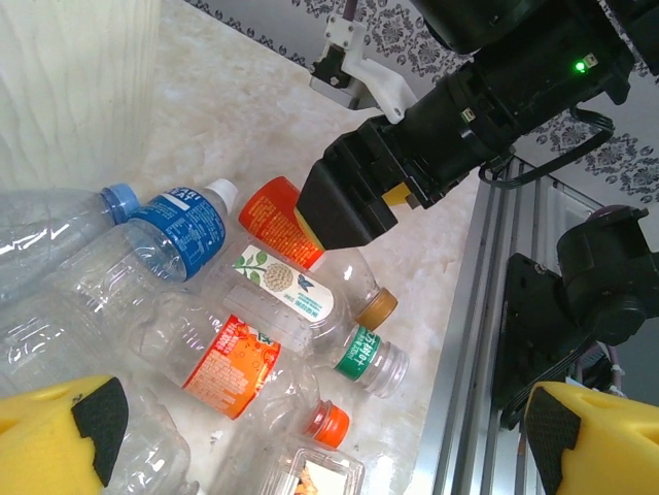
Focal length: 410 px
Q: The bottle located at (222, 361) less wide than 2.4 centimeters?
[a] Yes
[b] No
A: b
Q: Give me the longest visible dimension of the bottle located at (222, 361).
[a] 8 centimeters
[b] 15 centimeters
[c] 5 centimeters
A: b
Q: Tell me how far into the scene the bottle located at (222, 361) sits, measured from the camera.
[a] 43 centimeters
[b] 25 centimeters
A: b
